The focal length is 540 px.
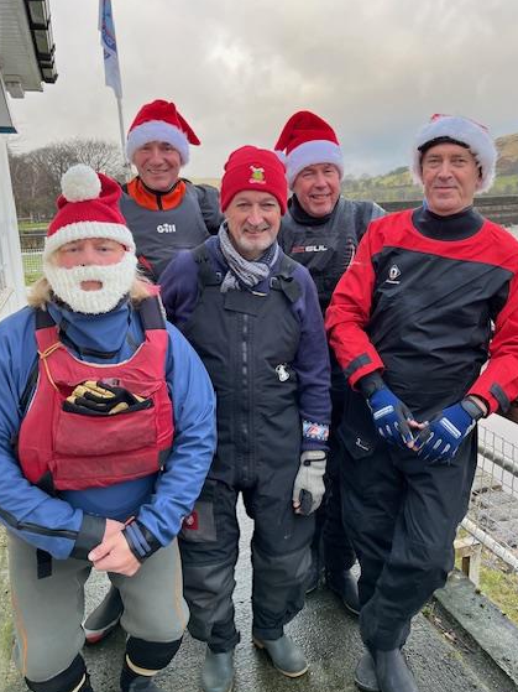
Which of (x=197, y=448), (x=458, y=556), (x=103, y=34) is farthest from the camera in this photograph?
(x=103, y=34)

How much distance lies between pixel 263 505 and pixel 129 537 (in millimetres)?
594

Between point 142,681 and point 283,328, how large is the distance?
1414 mm

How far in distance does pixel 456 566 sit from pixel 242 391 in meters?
1.92

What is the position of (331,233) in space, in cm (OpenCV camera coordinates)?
(35, -54, 257)

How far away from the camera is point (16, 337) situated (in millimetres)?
1688

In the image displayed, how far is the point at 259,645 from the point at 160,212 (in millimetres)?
2119

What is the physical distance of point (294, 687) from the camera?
88.0 inches

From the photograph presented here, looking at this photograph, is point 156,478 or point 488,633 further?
point 488,633

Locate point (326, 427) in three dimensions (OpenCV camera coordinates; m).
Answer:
(0.28, 0.33, 2.19)

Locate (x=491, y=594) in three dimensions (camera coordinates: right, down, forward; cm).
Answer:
(158, 169, 370)

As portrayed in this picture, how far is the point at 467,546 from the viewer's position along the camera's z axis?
3113 mm

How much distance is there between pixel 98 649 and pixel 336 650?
41.6 inches

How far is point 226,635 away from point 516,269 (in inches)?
71.6

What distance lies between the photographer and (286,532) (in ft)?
7.19

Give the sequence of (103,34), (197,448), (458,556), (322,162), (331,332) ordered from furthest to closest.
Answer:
(103,34)
(458,556)
(322,162)
(331,332)
(197,448)

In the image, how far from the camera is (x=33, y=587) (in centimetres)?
180

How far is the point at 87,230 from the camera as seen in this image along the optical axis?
1.72m

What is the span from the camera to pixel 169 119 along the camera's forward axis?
3.04m

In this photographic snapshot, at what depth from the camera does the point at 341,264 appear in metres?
2.56

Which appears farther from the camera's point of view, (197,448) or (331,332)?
(331,332)

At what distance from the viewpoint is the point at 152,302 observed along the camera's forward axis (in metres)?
1.87

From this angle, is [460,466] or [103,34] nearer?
[460,466]
